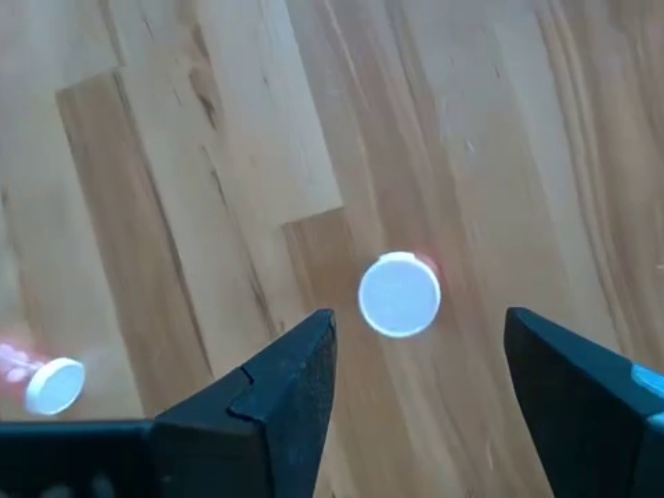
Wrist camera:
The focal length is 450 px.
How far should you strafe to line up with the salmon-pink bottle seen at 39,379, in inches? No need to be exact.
Left by 7 in
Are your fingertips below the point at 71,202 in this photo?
Yes
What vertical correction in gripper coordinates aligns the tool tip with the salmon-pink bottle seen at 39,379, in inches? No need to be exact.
Down by 3 in
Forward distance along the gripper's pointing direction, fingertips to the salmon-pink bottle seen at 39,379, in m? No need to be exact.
Around 0.09 m
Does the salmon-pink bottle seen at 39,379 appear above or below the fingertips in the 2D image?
Below
